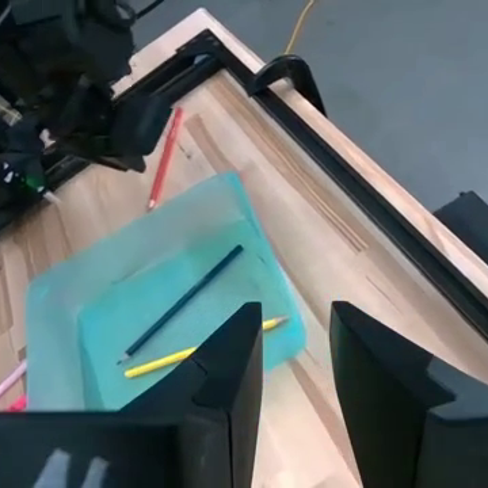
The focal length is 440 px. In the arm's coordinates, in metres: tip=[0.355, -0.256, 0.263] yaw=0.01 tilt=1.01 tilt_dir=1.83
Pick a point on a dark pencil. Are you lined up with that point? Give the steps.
Dark pencil: pixel (221, 265)
Where the gripper would land if it went straight down: (409, 469)
Offset right in the picture ≈ -0.155 m
Offset up in the picture ≈ 0.202 m
Picture right, in the arm's axes = (cos(yaw), sin(yaw)) = (cos(0.01), sin(0.01)) = (1.000, 0.010)
Picture up, in the arm's axes = (-sin(yaw), cos(yaw)) = (-0.010, 1.000)
Move = offset right × picture right + offset up × picture up = -0.155 × (1.000, 0.010) + 0.202 × (-0.010, 1.000) = (-0.157, 0.200) m
New position = tip + move = (0.355, -0.256) + (-0.157, 0.200) = (0.198, -0.056) m
Distance to move = √((-0.157)² + 0.200²) = 0.254 m
Lined up (within 0.02 m)? 0.254 ≥ 0.02, so no
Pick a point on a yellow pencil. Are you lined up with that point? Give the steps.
Yellow pencil: pixel (273, 323)
Where the gripper would land if it went straight down: (409, 469)
Offset right in the picture ≈ -0.100 m
Offset up in the picture ≈ 0.128 m
Picture right, in the arm's axes = (cos(yaw), sin(yaw)) = (cos(0.01), sin(0.01)) = (1.000, 0.010)
Picture up, in the arm's axes = (-sin(yaw), cos(yaw)) = (-0.010, 1.000)
Move = offset right × picture right + offset up × picture up = -0.100 × (1.000, 0.010) + 0.128 × (-0.010, 1.000) = (-0.101, 0.127) m
New position = tip + move = (0.355, -0.256) + (-0.101, 0.127) = (0.254, -0.129) m
Distance to move = √((-0.101)² + 0.127²) = 0.162 m
Lined up (within 0.02 m)? 0.162 ≥ 0.02, so no
